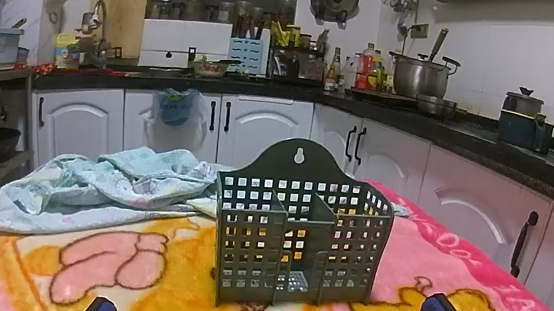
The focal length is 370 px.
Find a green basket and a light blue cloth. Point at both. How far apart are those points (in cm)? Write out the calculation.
Green basket: at (301, 231), depth ≈ 37.5 cm
Light blue cloth: at (129, 186), depth ≈ 58.7 cm
Difference across the image ≈ 26.9 cm
Depth difference = 58.7 − 37.5 = 21.2 cm
Distance = √(difference across the image² + depth difference²) = √(26.9² + 21.2²) = 34.2 cm
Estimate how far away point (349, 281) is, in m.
0.388
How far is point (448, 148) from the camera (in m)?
0.753
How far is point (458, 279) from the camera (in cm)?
45.3
